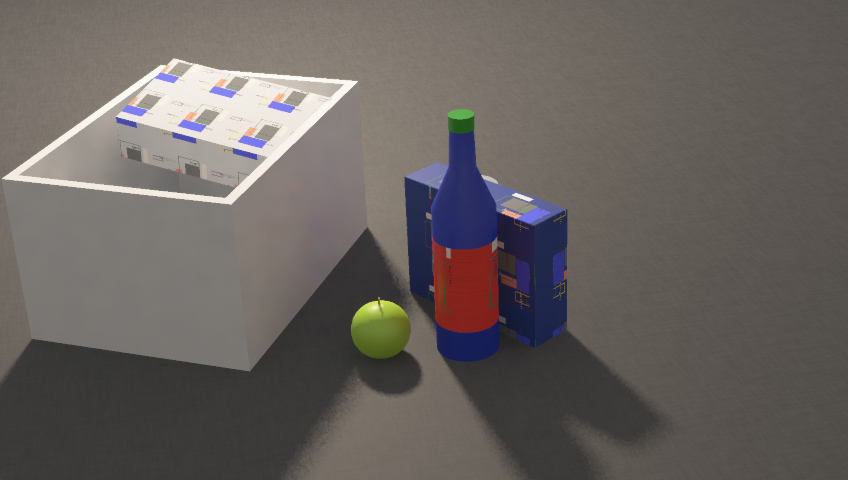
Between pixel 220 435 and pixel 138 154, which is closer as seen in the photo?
pixel 220 435

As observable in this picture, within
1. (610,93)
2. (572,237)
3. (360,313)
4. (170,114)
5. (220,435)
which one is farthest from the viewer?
(610,93)

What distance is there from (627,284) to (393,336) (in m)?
0.35

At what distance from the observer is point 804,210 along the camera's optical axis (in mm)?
2038

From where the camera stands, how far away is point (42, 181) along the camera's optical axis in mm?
1692

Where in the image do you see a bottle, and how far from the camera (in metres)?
(465, 252), 1.646 metres

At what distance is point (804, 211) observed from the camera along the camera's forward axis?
203.5 centimetres

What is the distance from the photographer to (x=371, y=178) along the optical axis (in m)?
2.20

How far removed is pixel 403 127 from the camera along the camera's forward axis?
2376mm

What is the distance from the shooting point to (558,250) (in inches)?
67.22

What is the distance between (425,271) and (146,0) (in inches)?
58.35

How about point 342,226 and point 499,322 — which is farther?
point 342,226

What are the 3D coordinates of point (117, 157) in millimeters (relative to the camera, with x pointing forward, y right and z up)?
(1927, -411, 111)

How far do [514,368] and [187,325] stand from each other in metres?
0.39

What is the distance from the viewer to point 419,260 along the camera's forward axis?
1.83 meters

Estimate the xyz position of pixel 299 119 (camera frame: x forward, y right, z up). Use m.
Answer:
(1.854, -0.161, 0.155)

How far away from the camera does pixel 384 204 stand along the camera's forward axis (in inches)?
83.18

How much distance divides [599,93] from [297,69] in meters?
0.56
